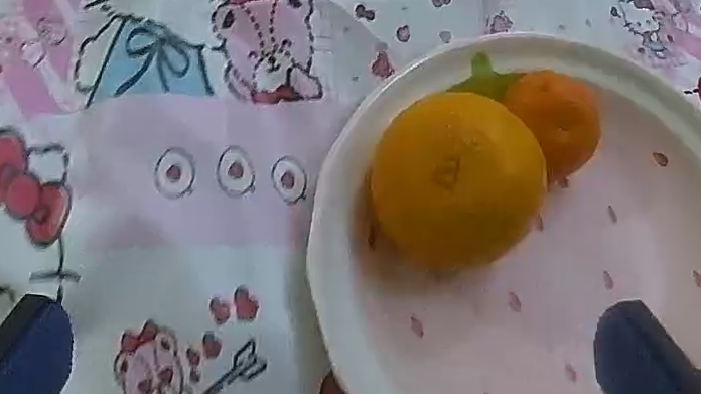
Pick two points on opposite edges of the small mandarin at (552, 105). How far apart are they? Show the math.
Physical size ≈ 4.3 cm
Opposite edges: (532, 70), (586, 161)
Apparent size = √((586 - 532)² + (161 - 70)²) = 106 px
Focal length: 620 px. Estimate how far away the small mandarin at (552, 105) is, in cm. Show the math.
Distance = focal length · physical size / apparent size = 620 · 4.3 / 106 = 25.2 cm
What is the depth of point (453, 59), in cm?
25.6
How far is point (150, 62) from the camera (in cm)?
24.0
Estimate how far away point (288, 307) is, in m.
0.206
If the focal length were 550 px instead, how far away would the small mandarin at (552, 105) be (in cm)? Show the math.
Distance = focal length · physical size / apparent size = 550 · 4.3 / 106 = 22.3 cm
